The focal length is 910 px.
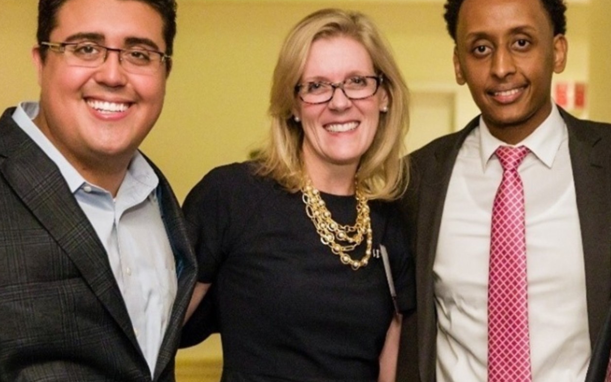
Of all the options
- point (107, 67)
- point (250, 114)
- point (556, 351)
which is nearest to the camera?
point (107, 67)

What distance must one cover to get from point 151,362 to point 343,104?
2.54ft

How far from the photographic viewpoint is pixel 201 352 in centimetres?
636

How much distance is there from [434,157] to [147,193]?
832 millimetres

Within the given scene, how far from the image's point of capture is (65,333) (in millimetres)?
1649

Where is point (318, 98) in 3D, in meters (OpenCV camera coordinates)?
(0.03, -0.23, 2.22)

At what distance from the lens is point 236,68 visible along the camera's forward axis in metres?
6.51

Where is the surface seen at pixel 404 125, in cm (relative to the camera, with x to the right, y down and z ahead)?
(26, -17, 240)

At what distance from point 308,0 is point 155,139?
1.48m

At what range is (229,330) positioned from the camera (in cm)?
222

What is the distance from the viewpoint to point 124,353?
1.73 m

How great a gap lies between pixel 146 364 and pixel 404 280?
79 centimetres

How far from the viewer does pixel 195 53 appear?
6478 mm

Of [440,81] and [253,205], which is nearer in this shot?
[253,205]

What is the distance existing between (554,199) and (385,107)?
0.49 metres

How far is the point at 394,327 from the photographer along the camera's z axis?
7.69ft

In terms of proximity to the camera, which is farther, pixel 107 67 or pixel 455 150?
pixel 455 150

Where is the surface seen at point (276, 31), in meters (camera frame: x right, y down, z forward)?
(-0.21, -1.14, 6.51)

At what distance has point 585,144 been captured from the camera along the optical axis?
2175 millimetres

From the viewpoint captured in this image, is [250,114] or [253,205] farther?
[250,114]

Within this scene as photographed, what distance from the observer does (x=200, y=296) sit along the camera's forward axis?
226 centimetres

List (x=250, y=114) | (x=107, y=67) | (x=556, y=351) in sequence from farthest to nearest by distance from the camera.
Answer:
(x=250, y=114), (x=556, y=351), (x=107, y=67)

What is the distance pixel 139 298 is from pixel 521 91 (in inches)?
40.8
